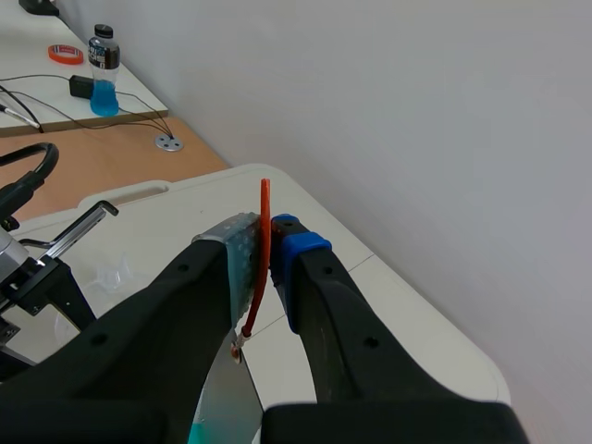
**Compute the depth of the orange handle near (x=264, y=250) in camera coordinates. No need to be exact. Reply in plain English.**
Roughly 5 inches.

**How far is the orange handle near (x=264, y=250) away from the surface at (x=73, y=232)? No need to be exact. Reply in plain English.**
Somewhere around 7 inches.

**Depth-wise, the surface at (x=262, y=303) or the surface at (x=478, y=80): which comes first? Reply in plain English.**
The closer one is the surface at (x=262, y=303).

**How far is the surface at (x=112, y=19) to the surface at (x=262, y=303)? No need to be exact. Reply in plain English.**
approx 46 inches

